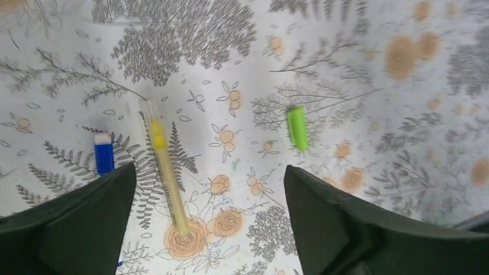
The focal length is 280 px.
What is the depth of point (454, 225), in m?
0.376
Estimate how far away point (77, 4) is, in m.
0.198
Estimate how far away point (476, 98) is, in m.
0.350
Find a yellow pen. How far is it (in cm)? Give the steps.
Position in the image: (150, 112)
Edge pixels: (147, 101), (185, 235)
Size in the image = sqrt((185 - 147)^2 + (235 - 101)^2) = 139 px
Actual size: about 12.2 cm
Depth = focal length * actual size / size in the image = 280 * 12.2 / 139 = 24.6 cm
